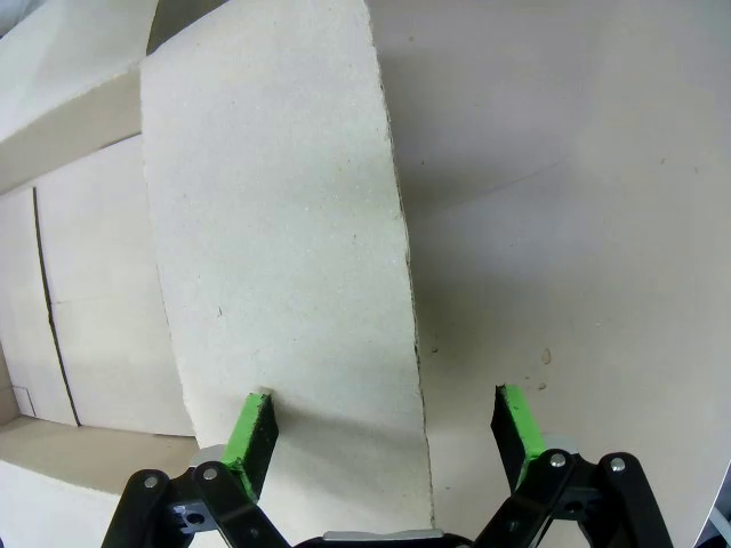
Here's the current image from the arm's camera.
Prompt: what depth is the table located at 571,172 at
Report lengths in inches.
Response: 9.3 inches

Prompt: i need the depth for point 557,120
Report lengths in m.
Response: 0.232 meters

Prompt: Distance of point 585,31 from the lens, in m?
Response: 0.217 meters

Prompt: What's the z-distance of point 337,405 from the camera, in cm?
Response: 14.7 centimeters

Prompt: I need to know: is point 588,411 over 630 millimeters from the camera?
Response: no

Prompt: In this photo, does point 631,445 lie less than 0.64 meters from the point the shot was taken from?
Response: yes

